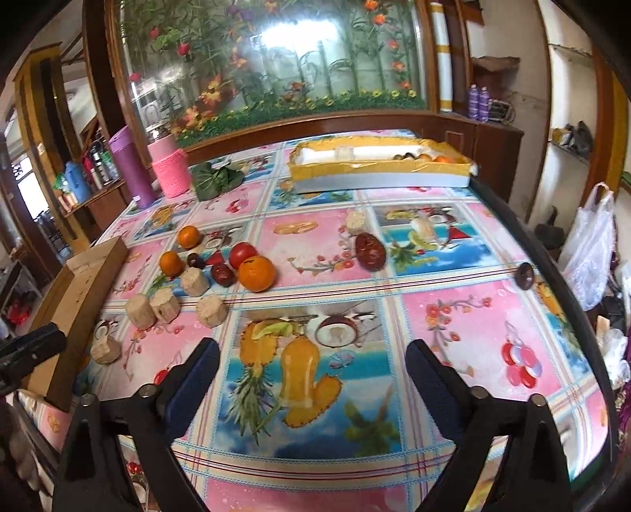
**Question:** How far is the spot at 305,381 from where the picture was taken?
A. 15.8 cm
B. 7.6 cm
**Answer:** A. 15.8 cm

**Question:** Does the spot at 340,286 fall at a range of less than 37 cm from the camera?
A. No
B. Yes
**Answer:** B. Yes

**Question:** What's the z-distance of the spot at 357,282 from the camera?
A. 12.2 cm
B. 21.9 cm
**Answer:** B. 21.9 cm

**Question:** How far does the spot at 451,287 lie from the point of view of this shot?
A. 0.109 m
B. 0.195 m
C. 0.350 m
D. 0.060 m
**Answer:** B. 0.195 m

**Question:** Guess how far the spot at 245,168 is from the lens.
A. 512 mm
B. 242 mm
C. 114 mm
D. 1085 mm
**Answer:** A. 512 mm

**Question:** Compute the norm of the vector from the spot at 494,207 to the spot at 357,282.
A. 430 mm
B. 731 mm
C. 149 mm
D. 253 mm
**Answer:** D. 253 mm

